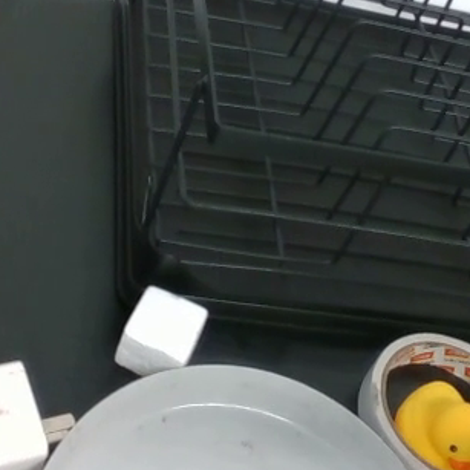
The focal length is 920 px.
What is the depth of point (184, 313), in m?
0.456
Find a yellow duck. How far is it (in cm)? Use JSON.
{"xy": [440, 426], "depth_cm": 47.2}
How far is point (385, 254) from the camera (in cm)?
56.1
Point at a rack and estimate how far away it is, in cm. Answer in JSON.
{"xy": [297, 52], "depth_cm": 68.5}
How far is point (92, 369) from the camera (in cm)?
46.0
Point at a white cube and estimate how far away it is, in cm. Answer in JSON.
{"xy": [164, 326], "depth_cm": 44.9}
